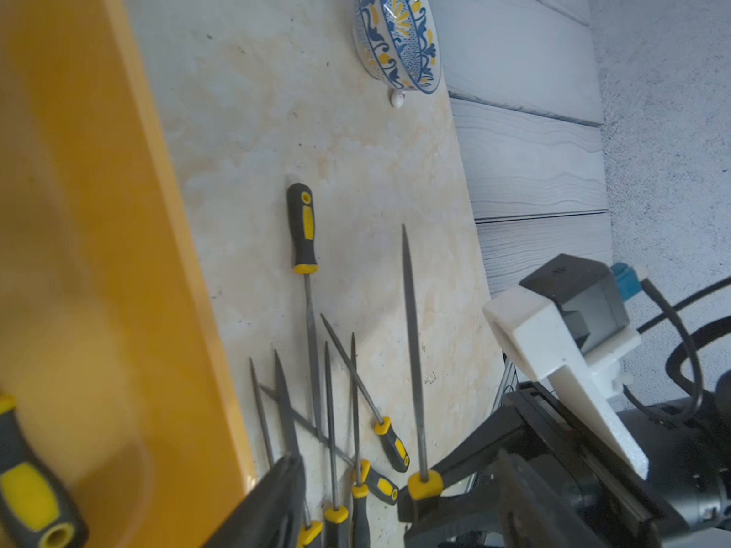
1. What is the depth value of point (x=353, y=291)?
11.1 in
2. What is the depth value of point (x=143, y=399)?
5.5 in
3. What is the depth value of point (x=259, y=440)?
7.5 in
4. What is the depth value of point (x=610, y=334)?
4.0 in
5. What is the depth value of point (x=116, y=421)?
5.4 in
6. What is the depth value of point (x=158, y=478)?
5.5 in
